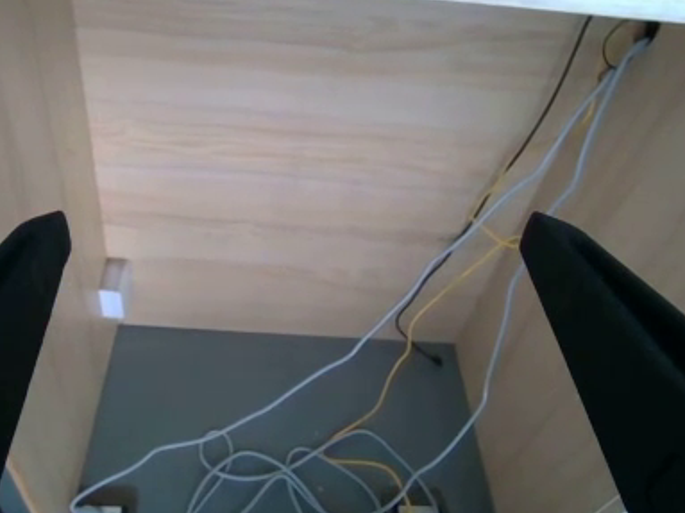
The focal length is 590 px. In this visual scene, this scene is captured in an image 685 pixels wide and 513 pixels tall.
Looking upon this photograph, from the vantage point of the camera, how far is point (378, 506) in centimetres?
109.7

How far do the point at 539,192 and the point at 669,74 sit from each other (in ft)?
0.927

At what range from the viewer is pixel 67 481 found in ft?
3.013

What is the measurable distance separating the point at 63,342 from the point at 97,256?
0.193 m

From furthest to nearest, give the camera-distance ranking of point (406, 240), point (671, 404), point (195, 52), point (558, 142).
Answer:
point (406, 240), point (558, 142), point (195, 52), point (671, 404)

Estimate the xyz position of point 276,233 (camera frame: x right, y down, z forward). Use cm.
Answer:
(-12.1, -3.8, 107.2)

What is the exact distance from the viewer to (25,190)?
587 mm

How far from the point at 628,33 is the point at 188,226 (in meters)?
0.706

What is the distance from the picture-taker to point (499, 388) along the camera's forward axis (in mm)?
1155

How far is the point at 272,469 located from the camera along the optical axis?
1.089 metres

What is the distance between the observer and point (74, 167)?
799 millimetres

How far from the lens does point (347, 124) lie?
0.931 m

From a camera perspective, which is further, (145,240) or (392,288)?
(392,288)

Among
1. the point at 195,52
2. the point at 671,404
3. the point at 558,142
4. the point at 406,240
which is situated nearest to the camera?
the point at 671,404

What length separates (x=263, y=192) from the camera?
1003 mm

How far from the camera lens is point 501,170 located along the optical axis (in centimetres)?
103.0

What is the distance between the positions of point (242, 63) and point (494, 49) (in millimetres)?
349

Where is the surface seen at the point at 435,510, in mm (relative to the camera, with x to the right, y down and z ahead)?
(159, 455, 1114)

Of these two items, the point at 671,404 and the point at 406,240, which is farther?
the point at 406,240

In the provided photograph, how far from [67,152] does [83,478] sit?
0.585m

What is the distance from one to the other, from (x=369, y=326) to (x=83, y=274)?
0.612 metres

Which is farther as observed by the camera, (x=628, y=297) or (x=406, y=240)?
(x=406, y=240)

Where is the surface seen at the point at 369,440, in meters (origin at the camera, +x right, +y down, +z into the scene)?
(0.045, 0.352, 1.164)
